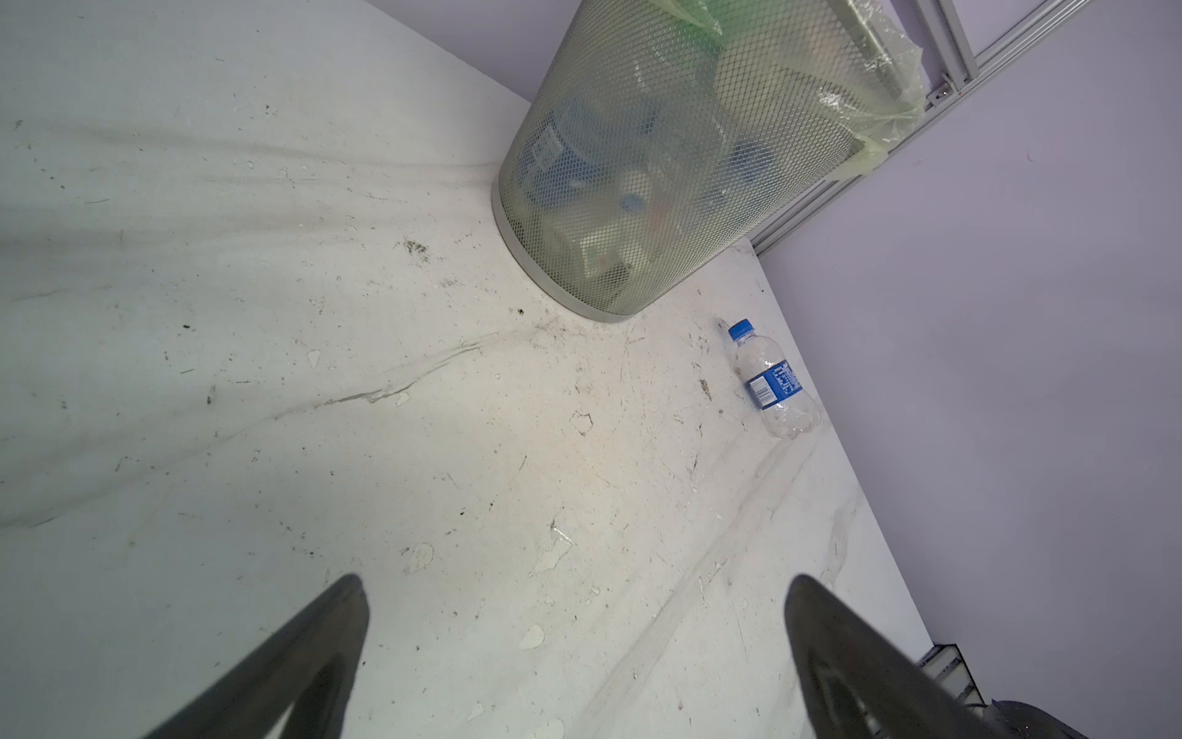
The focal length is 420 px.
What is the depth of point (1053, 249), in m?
0.58
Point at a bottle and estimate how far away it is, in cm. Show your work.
Position in the image: (790, 409)
Endpoints: (732, 326), (803, 432)
Span in the image = sqrt((803 - 732)^2 + (432 - 326)^2) = 128 px
True span: about 16.7 cm
Depth = focal length * true span / span in the image = 420 * 16.7 / 128 = 54.8 cm
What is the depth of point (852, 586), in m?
0.51
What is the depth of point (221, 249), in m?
0.25
